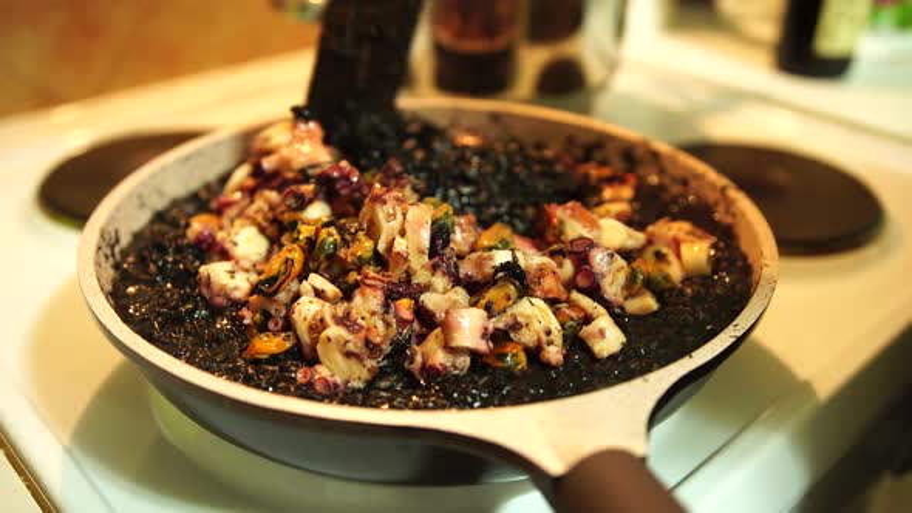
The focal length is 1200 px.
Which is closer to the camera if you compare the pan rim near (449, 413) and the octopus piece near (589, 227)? pan rim
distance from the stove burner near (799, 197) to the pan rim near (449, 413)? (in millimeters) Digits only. 315
